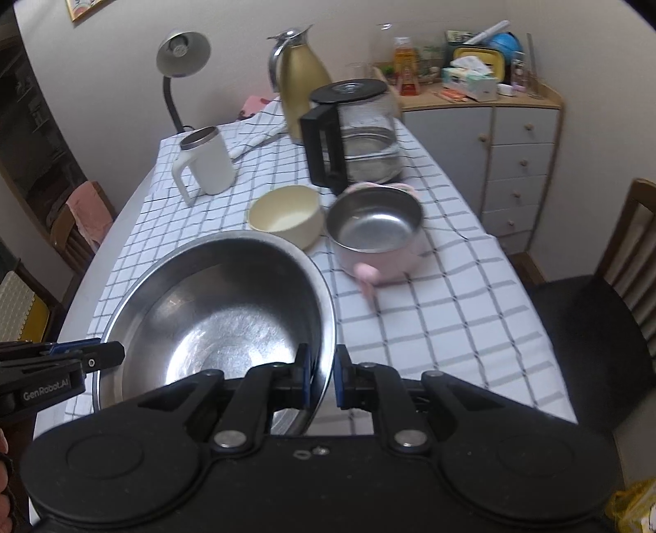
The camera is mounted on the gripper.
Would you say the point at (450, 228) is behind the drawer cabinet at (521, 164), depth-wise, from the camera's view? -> Nope
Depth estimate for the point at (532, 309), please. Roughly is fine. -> 30 cm
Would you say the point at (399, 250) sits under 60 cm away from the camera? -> Yep
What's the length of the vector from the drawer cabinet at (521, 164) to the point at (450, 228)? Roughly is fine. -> 71 cm
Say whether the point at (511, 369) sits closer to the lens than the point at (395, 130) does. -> Yep
